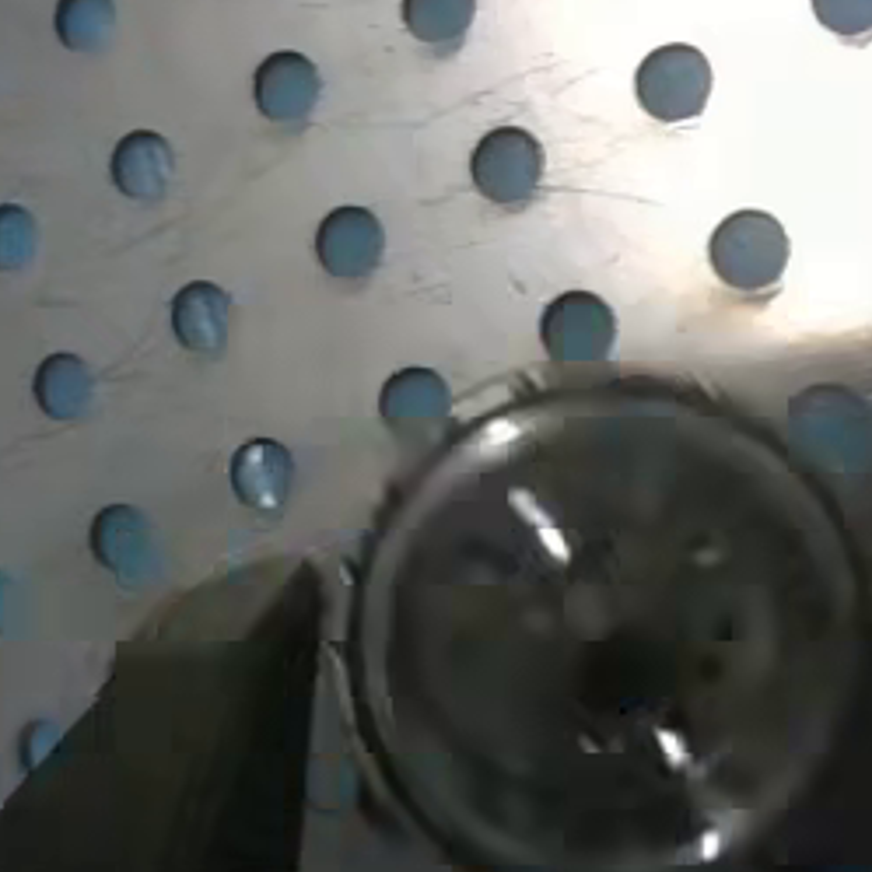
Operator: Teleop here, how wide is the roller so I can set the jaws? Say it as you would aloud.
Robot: four centimetres
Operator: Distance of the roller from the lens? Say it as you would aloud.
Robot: ten centimetres
